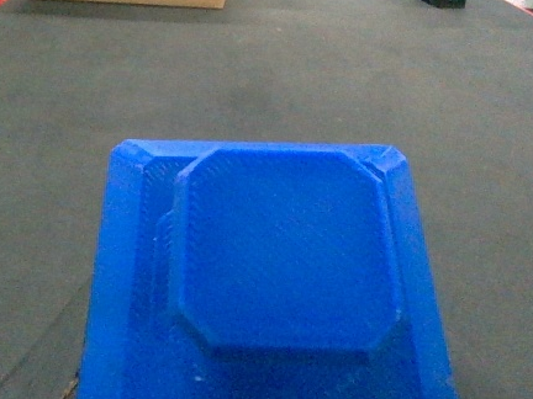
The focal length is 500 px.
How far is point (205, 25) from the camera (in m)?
1.040
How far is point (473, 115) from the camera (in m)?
0.721
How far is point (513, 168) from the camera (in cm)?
59.1
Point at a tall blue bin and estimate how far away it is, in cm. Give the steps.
Pixel: (264, 309)
Endpoints: (93, 291), (432, 291)
Apparent size = 432 - 93 = 339 px
Physical size ≈ 4.5 cm
Distance = focal length × physical size / apparent size = 500 × 4.5 / 339 = 6.6 cm
